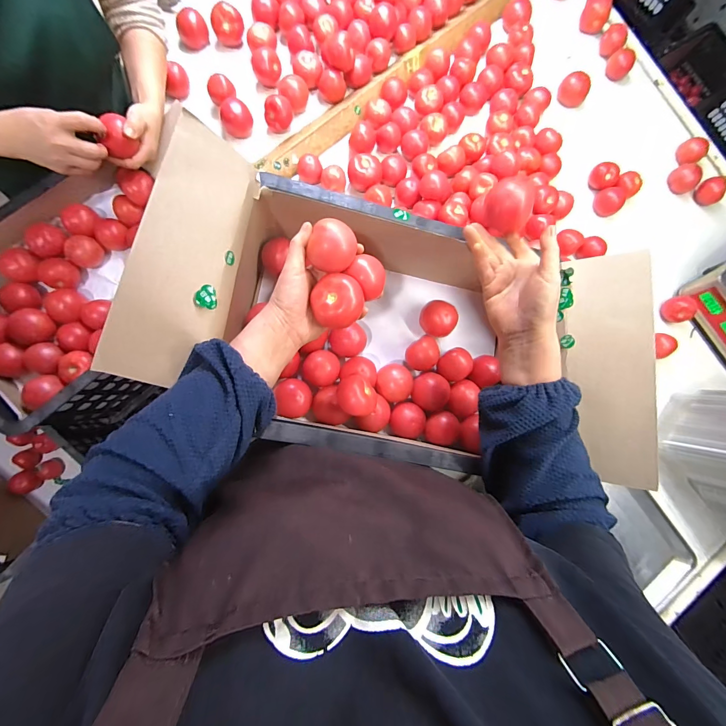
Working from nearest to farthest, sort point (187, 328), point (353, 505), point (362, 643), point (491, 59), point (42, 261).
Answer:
point (362, 643) < point (353, 505) < point (187, 328) < point (42, 261) < point (491, 59)

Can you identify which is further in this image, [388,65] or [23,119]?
[388,65]

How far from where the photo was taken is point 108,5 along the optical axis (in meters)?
0.55

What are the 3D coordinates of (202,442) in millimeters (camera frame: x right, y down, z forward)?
(-149, 74, 312)

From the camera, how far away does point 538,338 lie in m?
0.38

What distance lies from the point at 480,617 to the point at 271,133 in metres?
0.90

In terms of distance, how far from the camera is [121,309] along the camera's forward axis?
335 millimetres

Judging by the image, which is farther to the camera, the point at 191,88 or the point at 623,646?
the point at 191,88

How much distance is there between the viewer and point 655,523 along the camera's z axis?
0.61 m

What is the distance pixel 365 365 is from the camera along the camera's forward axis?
1.736ft

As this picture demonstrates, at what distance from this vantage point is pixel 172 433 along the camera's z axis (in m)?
0.30

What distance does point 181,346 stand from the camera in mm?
368

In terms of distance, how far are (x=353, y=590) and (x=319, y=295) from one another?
287 mm

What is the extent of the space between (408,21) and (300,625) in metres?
1.12

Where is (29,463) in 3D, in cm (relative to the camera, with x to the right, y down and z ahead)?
(-100.8, 30.5, 101.6)

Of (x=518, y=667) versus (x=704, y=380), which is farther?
(x=704, y=380)

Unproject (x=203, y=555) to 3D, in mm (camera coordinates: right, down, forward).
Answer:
(-105, 127, 221)

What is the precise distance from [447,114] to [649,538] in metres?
0.97

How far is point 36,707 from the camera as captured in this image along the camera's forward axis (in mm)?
150

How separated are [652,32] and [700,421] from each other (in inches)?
81.35

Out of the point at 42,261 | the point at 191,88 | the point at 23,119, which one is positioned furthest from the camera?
the point at 191,88

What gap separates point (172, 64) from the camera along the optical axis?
69.8 centimetres

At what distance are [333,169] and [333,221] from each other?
0.41 meters
